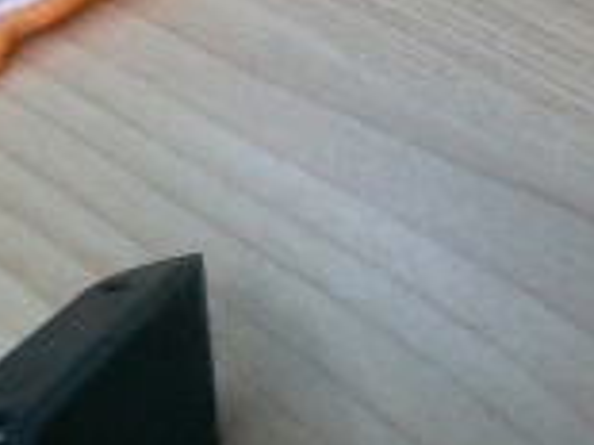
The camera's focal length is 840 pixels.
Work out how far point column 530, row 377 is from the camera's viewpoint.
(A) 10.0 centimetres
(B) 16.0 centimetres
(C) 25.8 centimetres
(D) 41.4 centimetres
A
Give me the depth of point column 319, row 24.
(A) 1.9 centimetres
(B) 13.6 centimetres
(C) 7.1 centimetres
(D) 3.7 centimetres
B
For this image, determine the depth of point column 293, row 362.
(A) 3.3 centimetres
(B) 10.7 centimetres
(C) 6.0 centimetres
B
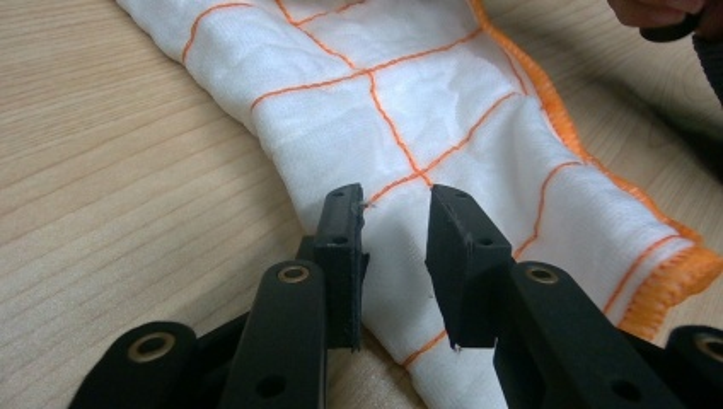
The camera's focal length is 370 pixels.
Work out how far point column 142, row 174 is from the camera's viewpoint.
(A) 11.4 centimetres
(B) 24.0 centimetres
A
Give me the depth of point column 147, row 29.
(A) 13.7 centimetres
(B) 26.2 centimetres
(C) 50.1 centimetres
A
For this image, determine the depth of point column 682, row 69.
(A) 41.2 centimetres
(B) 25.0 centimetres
B
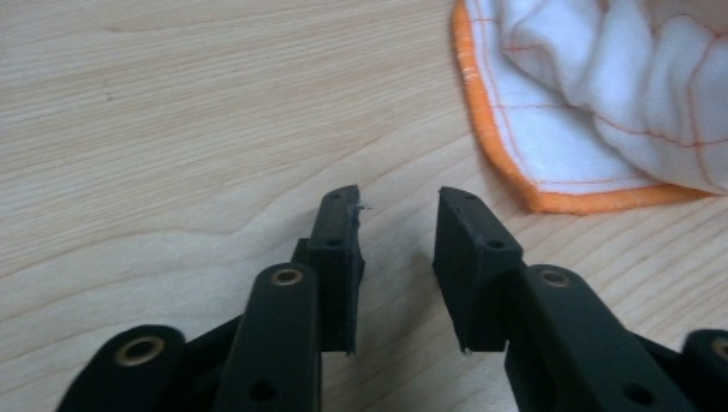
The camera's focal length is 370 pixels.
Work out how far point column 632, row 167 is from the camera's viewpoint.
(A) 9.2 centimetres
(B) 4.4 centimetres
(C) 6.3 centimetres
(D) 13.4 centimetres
D
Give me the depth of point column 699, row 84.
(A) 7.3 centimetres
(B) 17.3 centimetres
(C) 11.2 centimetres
C
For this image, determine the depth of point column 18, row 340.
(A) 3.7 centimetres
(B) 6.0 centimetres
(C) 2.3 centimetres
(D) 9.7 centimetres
D
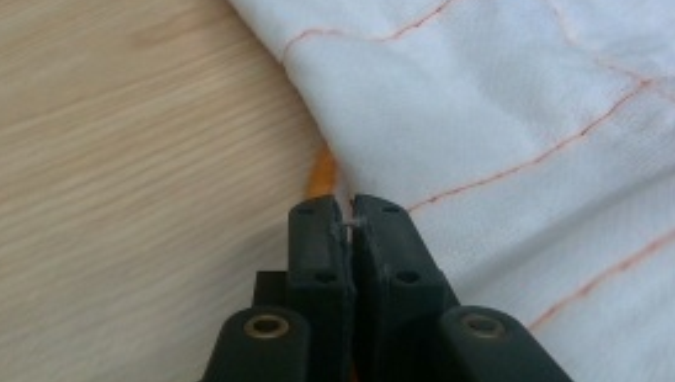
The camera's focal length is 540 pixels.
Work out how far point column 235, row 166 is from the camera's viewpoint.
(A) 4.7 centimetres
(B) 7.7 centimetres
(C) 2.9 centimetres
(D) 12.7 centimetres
D
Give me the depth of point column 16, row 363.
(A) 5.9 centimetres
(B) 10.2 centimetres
B
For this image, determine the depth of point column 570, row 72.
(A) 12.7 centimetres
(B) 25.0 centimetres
A
